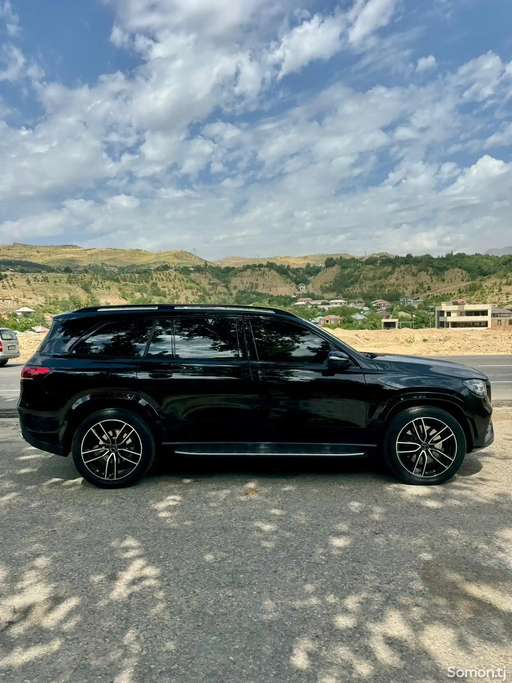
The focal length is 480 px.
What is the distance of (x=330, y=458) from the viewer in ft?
15.4

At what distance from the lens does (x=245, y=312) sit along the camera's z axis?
4945 mm

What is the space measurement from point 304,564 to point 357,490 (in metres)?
1.46

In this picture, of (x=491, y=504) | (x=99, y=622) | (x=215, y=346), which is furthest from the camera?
(x=215, y=346)

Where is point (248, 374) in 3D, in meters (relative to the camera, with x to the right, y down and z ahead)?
(-0.08, 0.32, 4.69)

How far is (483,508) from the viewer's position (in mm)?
4035

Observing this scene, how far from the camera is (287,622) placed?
8.42 ft

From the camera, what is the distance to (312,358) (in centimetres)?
479

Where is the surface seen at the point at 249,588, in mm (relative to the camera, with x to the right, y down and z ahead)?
(-38, 1488, 2875)

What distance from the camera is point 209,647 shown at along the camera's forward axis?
2.38 metres

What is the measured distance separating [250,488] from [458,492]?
6.33 ft

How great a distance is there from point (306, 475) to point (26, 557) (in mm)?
2663

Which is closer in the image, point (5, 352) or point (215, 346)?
point (215, 346)

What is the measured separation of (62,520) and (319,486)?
229cm

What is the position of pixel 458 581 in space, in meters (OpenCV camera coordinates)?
(1.25, 1.47, 2.93)

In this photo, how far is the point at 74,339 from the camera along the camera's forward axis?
4.88 m

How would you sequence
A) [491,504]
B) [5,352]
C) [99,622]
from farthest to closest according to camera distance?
[5,352] > [491,504] > [99,622]

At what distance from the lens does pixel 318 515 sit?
12.8ft

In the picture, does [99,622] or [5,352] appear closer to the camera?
[99,622]

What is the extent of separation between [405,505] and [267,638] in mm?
2073

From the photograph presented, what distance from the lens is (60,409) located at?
4.70 meters

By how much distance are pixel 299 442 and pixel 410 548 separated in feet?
5.10

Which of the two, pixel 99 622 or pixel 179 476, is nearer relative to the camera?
pixel 99 622
